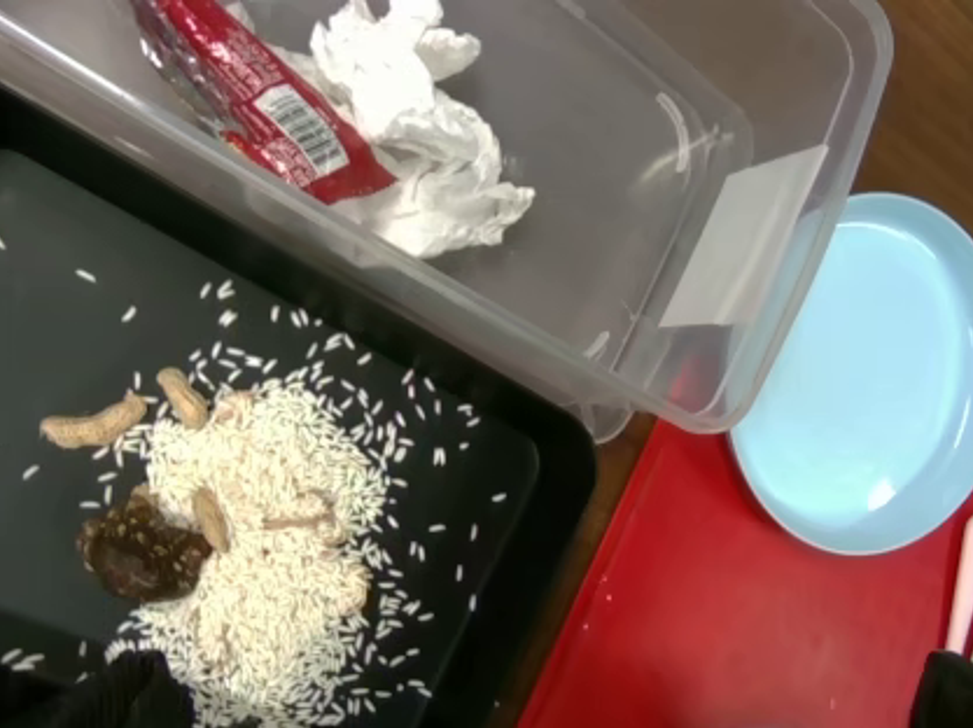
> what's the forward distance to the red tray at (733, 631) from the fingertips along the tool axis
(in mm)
230
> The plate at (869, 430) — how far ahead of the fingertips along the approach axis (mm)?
299
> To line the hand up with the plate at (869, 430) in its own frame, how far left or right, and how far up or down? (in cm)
17.3 right; 11.3 down
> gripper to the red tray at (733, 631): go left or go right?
right
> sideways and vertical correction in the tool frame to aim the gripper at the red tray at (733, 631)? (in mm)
93 right; 194 down
